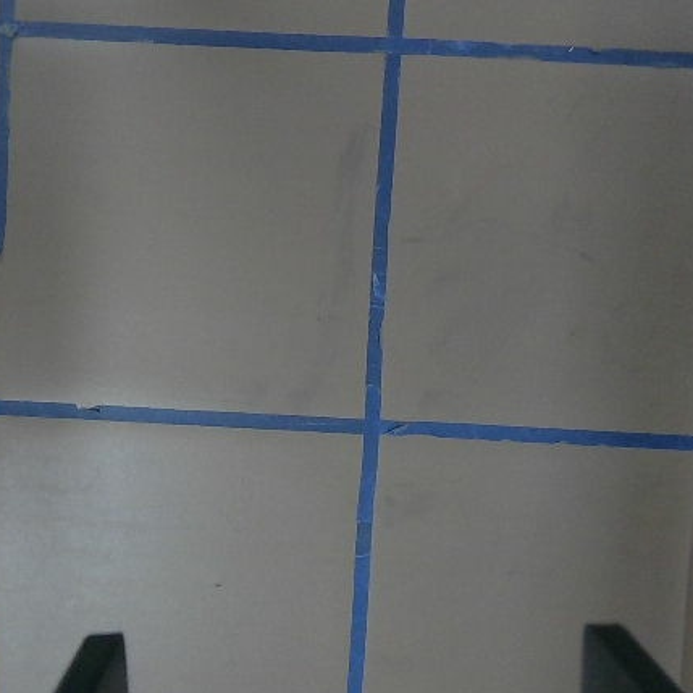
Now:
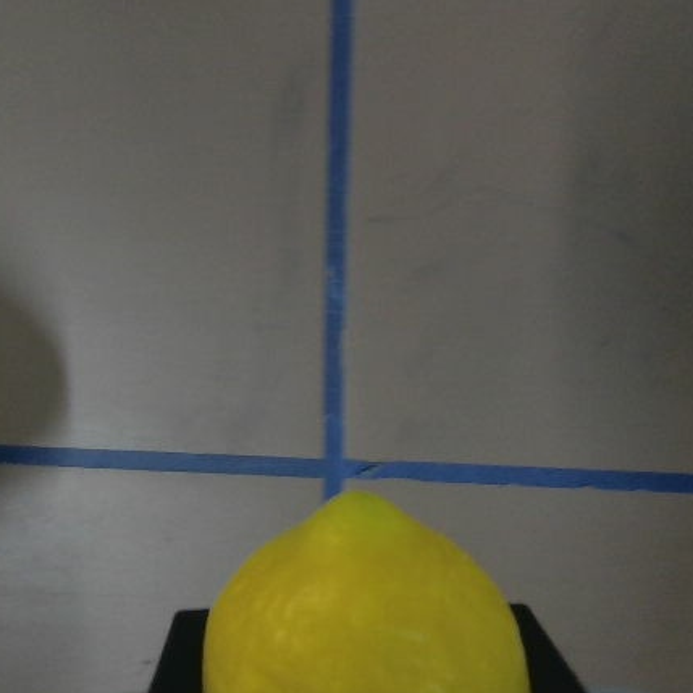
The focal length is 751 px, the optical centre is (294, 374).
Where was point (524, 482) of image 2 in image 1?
[515, 438]
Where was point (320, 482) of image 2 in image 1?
[361, 437]
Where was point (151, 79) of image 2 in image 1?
[249, 138]
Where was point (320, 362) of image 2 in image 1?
[364, 345]
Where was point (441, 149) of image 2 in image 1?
[454, 193]
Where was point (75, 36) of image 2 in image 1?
[196, 106]
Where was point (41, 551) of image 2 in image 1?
[141, 492]
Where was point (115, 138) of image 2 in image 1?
[220, 178]
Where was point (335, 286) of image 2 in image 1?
[376, 289]
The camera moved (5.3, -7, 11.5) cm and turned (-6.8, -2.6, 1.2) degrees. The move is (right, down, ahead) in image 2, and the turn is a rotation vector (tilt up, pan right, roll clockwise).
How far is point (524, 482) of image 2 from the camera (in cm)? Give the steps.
In image 1: (515, 438)
Lens distortion: small
Corrected for the turn = (515, 438) rotated by (6.8, 2.6, -1.2) degrees = (552, 344)
Disparity in y = 344 − 482 = -138 px
Pixels from centre = 344 − 374 = -30 px
Depth = (focal length × move down − pixels from centre × move ahead) ÷ disparity = (751 × (-7) − (-30) × 11.5) ÷ (-138) = (-5257 − (-345)) ÷ (-138) = -4912 ÷ (-138) = 35.6 cm
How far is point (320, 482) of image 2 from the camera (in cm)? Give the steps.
In image 1: (361, 437)
Lens distortion: small
Corrected for the turn = (361, 437) rotated by (6.8, 2.6, -1.2) degrees = (396, 346)
Disparity in y = 346 − 482 = -136 px
Pixels from centre = 346 − 374 = -28 px
Depth = (focal length × move down − pixels from centre × move ahead) ÷ disparity = (751 × (-7) − (-28) × 11.5) ÷ (-136) = (-5257 − (-322)) ÷ (-136) = -4935 ÷ (-136) = 36.3 cm
